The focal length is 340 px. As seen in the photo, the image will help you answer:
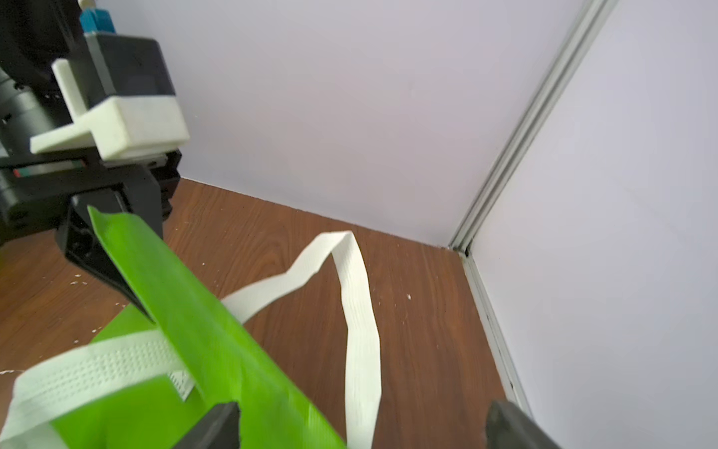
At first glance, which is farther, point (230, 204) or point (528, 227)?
point (230, 204)

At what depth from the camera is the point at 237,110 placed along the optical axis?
0.635 metres

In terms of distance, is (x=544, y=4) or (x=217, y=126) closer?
(x=544, y=4)

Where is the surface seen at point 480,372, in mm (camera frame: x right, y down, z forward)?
(188, 216, 528)

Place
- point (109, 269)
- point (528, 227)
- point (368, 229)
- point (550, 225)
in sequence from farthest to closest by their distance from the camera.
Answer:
point (368, 229) → point (528, 227) → point (550, 225) → point (109, 269)

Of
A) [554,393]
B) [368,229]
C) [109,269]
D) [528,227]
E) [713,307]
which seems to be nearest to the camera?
[109,269]

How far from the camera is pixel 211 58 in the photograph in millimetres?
589

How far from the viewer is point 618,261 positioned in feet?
1.357

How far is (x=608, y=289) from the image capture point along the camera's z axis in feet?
1.368

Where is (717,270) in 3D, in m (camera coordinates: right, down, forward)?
(0.329, 0.040, 0.319)

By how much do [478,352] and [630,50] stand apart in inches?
18.01

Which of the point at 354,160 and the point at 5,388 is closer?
the point at 5,388

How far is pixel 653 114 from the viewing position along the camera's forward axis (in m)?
0.414

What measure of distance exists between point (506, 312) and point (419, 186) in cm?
28.3

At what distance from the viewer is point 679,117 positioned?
0.383 meters

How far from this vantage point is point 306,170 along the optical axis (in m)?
0.700

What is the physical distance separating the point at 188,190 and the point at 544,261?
648 mm

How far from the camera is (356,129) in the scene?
0.656 m

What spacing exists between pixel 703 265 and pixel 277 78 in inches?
24.43

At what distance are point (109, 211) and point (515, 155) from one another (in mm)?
664

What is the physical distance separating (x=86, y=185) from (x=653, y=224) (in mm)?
524

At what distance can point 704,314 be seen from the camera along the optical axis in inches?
12.61

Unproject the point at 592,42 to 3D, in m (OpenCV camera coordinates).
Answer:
(0.368, -0.269, 0.551)
